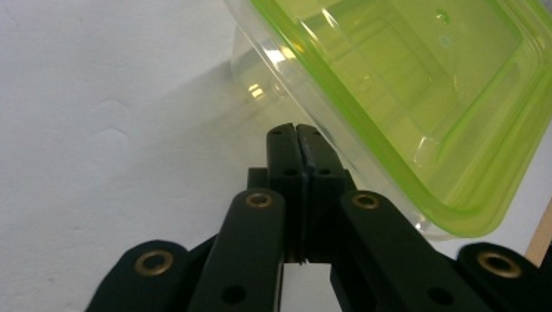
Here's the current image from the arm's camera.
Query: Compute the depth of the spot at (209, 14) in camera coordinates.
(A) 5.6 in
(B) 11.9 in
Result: (A)
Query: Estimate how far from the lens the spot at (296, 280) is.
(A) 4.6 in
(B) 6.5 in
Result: (A)
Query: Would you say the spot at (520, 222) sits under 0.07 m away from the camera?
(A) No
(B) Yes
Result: (A)
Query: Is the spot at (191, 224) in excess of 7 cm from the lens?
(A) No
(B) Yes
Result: (B)
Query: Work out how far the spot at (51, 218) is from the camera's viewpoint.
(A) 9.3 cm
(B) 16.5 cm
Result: (A)
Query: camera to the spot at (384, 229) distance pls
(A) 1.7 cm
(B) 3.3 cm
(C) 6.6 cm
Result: (C)
